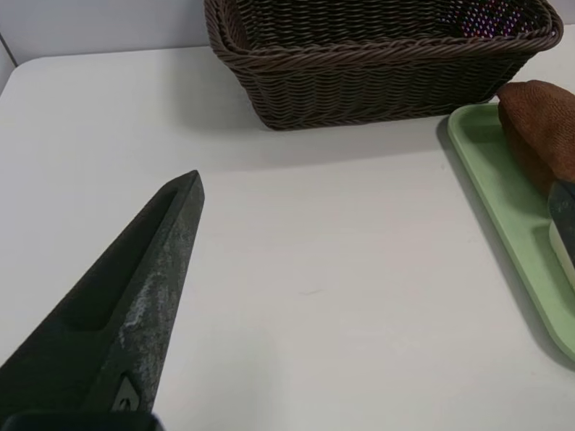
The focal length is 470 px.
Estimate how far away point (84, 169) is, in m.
0.403
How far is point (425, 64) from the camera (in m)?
0.379
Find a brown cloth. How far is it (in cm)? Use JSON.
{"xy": [566, 145], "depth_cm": 35.1}
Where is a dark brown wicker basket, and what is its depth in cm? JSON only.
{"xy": [370, 31], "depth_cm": 53.5}
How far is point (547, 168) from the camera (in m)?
0.366
